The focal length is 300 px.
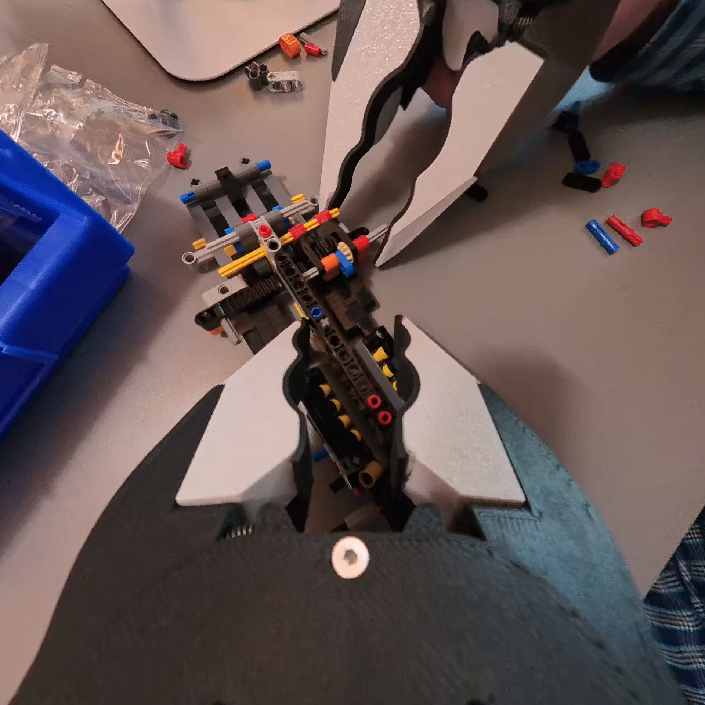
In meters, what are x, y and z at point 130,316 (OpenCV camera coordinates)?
(-0.127, -0.020, 0.169)

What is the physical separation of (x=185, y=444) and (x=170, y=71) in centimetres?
26.6

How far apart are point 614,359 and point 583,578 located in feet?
0.545

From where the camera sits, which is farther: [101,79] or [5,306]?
[101,79]

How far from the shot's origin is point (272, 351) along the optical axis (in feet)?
0.353

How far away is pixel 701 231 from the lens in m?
0.188

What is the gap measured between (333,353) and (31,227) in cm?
15.5

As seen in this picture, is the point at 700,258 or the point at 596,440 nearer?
the point at 596,440

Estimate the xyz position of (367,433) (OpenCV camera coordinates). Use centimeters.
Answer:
(0.6, 3.4, 12.6)

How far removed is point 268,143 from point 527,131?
15.7cm

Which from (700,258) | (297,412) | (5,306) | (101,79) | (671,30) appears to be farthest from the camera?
(101,79)

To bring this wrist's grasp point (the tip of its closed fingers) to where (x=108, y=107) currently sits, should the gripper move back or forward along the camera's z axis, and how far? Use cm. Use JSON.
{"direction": "forward", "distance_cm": 3.8}

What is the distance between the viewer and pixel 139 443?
0.505ft

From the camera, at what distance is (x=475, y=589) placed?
4.6 centimetres

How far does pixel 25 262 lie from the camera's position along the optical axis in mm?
120

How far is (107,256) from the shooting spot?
0.137 m

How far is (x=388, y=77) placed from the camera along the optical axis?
12.4cm

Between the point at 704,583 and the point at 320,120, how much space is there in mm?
389

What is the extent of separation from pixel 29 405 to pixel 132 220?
0.387 feet

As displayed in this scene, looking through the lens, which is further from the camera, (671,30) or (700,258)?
(700,258)

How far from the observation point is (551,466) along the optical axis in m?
0.068

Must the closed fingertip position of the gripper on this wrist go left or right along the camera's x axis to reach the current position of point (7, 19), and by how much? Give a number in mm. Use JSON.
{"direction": "left", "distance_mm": 251}

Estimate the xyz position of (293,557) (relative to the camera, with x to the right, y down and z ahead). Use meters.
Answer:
(-0.010, 0.034, 0.049)

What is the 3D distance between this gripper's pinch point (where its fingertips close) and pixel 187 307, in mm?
98

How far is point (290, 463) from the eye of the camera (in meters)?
0.069

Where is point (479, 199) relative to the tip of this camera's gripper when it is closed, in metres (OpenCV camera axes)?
(0.080, -0.082, 0.036)

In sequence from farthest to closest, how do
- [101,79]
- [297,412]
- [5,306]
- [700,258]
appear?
[101,79]
[700,258]
[5,306]
[297,412]
